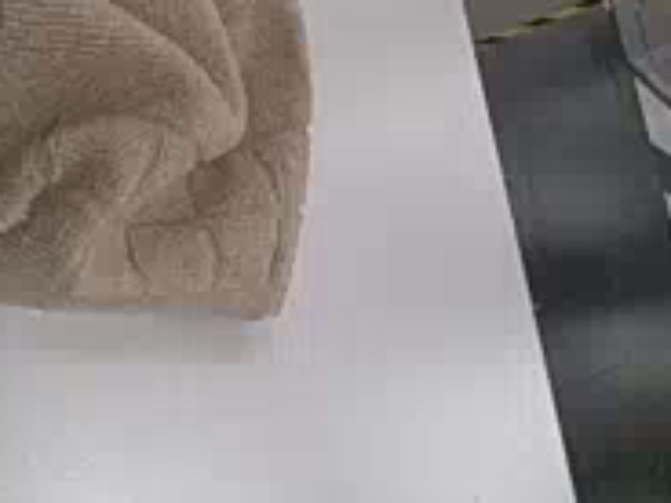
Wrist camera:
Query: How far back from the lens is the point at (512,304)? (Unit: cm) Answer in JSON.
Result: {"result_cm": 56.1}
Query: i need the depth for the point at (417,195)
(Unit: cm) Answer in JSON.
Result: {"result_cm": 47.8}
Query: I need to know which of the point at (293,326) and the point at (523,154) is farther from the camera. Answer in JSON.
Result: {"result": "point at (523,154)"}
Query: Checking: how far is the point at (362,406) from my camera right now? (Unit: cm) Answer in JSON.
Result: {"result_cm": 38.3}
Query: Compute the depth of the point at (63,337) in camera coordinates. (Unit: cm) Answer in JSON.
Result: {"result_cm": 25.1}
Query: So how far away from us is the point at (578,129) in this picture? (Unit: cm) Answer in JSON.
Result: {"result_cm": 458.9}
